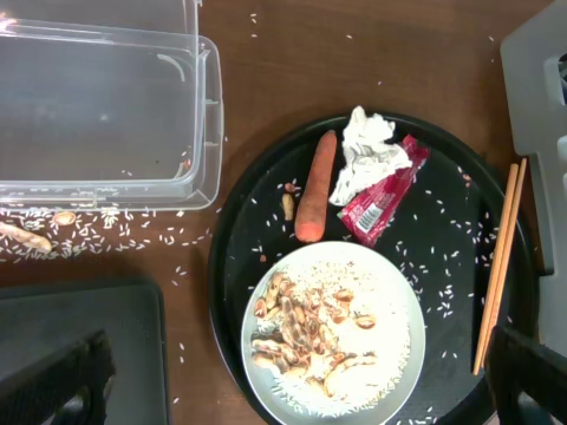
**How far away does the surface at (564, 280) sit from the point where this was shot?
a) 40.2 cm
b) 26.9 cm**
a) 40.2 cm

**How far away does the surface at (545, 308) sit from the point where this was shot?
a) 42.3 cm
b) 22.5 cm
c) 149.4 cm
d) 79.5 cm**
a) 42.3 cm

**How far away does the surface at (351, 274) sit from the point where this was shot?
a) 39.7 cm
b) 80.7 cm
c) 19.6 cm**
a) 39.7 cm

